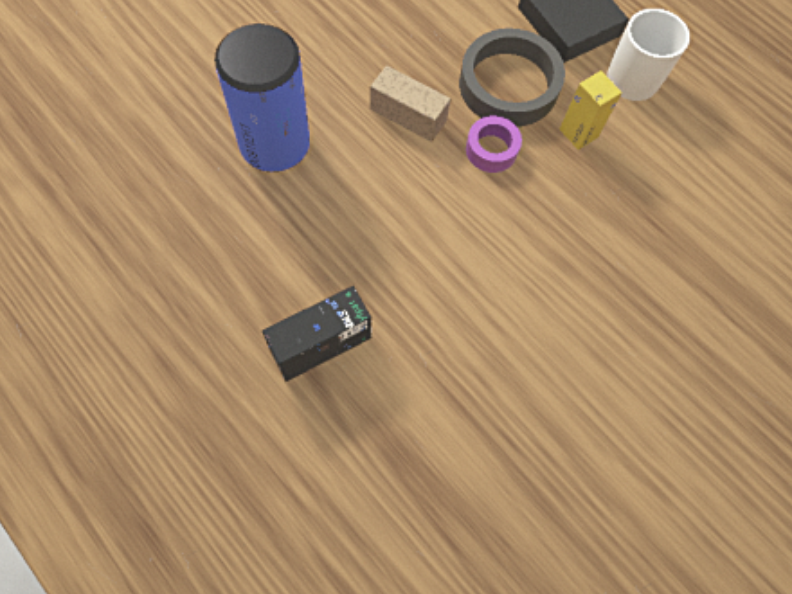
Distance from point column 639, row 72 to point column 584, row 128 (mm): 77
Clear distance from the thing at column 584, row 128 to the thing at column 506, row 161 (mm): 45
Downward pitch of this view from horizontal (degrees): 68
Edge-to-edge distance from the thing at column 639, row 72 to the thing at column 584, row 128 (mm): 47
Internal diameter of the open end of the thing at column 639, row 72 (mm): 51
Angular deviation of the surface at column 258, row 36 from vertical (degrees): 90
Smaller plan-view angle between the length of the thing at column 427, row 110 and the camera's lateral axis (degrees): 31
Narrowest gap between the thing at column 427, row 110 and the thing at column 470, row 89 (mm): 27
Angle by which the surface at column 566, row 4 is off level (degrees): 0
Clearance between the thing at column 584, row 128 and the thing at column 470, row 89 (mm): 19
